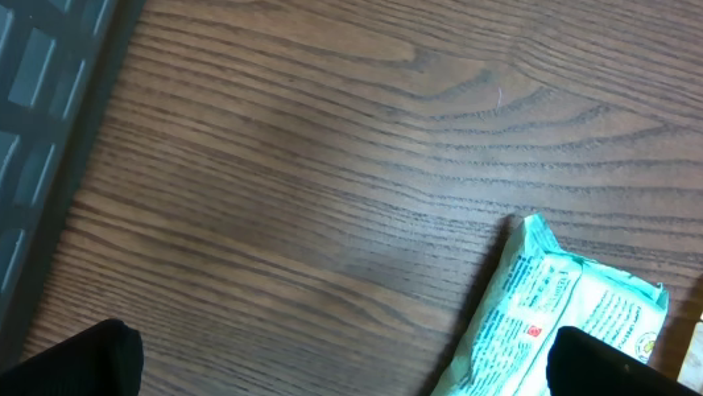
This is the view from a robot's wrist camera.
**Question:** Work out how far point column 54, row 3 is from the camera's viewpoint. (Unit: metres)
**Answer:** 0.145 m

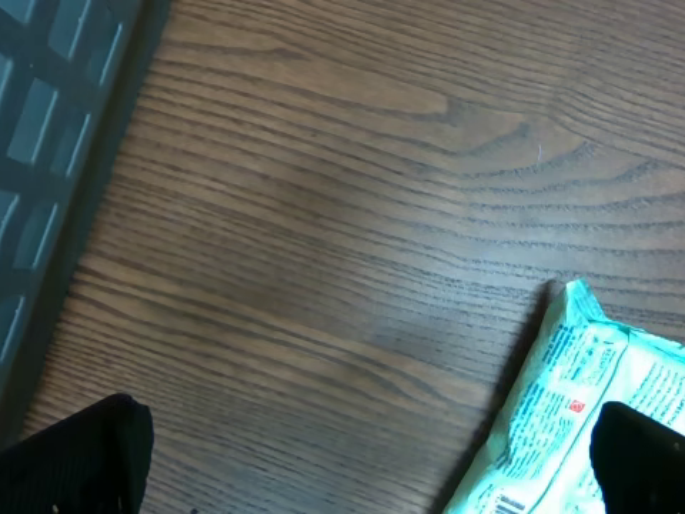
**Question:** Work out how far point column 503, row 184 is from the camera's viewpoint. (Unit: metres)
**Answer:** 0.212 m

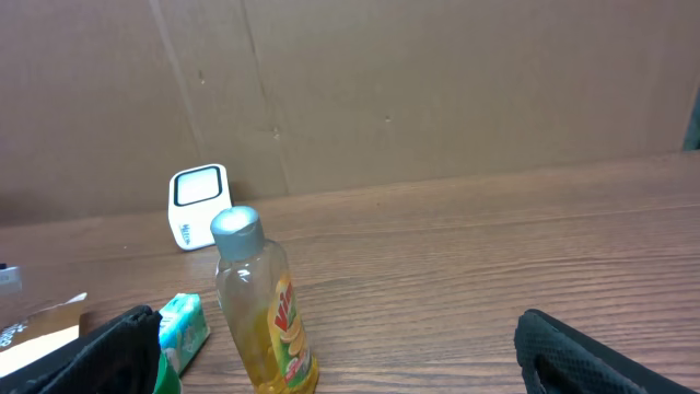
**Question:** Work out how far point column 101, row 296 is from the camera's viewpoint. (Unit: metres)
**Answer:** 0.457 m

